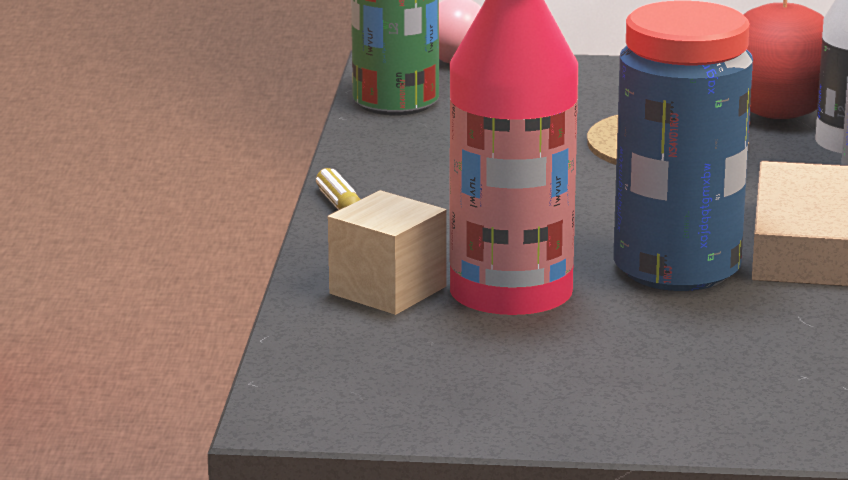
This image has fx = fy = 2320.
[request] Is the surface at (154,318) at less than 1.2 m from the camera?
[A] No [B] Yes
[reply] A
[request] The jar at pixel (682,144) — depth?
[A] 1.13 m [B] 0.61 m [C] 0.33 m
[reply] A
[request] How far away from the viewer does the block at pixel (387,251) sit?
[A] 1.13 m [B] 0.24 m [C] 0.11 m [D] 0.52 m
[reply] A
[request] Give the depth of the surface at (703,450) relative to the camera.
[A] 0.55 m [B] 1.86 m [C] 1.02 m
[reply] C
